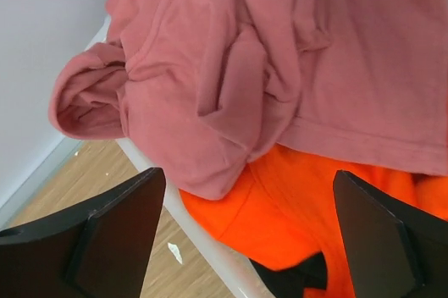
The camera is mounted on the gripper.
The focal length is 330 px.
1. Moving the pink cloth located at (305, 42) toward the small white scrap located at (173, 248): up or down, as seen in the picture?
down
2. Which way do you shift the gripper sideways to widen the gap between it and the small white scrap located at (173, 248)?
right
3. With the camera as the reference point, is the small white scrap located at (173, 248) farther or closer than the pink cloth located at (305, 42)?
farther
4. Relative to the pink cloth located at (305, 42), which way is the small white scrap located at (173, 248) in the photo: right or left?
left
